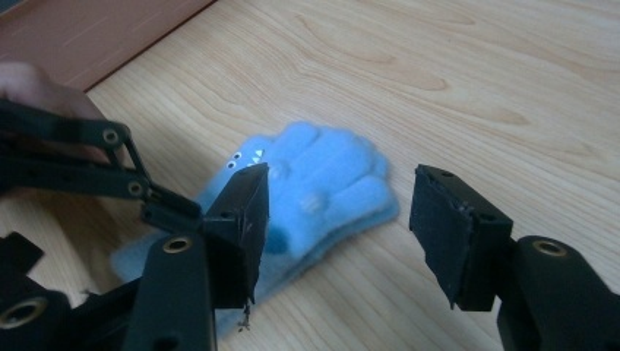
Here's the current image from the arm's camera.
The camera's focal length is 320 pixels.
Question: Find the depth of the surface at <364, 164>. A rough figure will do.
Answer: Roughly 7 inches.

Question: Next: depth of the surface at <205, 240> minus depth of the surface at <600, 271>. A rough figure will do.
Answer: Around -3 inches, I think.

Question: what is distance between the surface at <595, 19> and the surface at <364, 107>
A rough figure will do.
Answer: I get 7 inches.

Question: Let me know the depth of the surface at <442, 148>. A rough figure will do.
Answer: About 7 inches from the camera.

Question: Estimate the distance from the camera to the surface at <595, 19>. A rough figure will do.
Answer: It's about 8 inches away.

